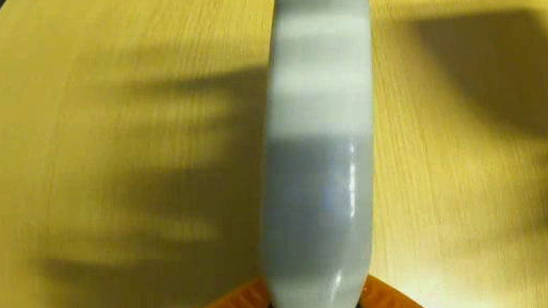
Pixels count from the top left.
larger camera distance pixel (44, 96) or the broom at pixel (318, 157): pixel (44, 96)
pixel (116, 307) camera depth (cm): 18
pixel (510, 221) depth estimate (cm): 18
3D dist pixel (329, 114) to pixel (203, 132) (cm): 12
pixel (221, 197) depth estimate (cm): 20
